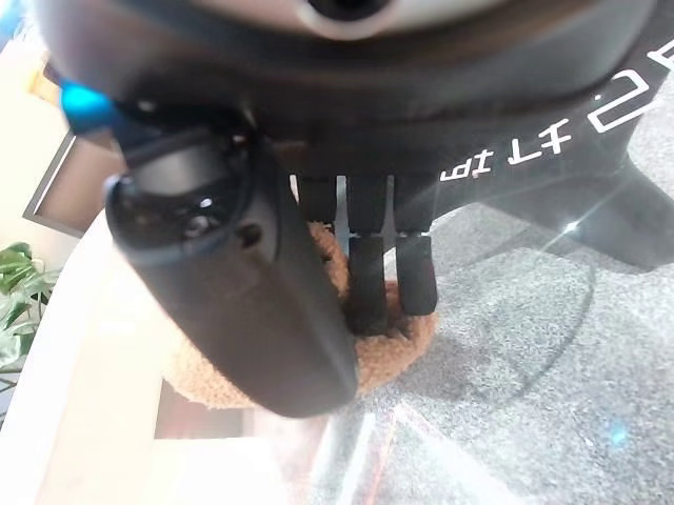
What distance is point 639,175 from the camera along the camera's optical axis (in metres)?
0.118

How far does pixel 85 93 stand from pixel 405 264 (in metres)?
0.094

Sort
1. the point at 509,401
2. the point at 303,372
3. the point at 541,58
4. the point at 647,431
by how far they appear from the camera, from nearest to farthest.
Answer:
the point at 541,58 < the point at 303,372 < the point at 647,431 < the point at 509,401

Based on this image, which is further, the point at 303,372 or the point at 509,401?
the point at 509,401

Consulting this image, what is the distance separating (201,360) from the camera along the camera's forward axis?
0.354 feet

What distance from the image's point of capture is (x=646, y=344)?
11.0 centimetres

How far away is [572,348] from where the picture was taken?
0.123 meters

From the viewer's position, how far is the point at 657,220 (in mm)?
113

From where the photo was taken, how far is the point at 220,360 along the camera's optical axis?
0.067m

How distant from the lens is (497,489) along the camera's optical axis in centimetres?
12.4

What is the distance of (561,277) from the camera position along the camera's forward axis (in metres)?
0.131

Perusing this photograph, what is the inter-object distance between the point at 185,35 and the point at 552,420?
0.158 meters

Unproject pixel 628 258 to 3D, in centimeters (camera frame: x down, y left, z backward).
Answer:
(-0.2, -10.9, -11.8)

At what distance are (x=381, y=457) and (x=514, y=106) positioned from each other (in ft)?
0.519

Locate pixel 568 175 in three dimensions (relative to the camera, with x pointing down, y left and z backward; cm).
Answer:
(-3.7, -9.8, -13.4)

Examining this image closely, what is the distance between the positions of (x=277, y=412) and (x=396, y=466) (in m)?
0.097

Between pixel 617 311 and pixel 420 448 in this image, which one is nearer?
pixel 617 311

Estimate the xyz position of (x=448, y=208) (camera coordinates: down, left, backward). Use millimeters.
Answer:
(-29, -58, -166)

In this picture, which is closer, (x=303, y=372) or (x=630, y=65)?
(x=303, y=372)

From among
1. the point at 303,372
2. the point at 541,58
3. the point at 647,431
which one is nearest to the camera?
the point at 541,58

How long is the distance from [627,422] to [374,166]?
126 millimetres

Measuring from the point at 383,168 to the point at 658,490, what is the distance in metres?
0.131

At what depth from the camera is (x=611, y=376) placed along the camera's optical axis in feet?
0.376
